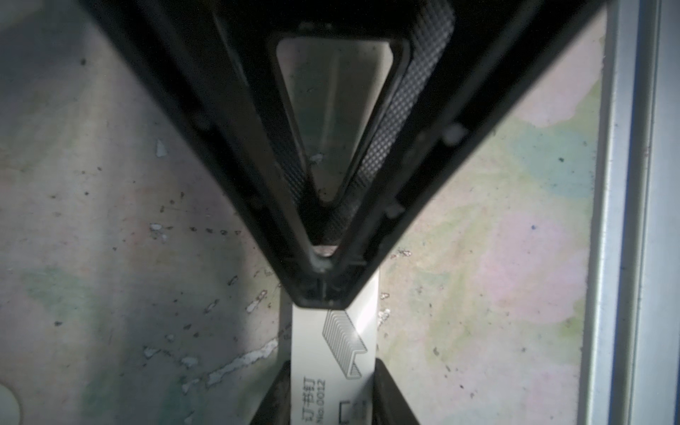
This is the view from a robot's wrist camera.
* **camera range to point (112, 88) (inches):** 4
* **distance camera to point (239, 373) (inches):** 4
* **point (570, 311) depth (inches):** 4
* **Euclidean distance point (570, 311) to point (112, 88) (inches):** 8
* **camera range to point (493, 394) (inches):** 4
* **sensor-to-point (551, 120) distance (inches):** 4
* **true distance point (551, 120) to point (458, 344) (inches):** 4
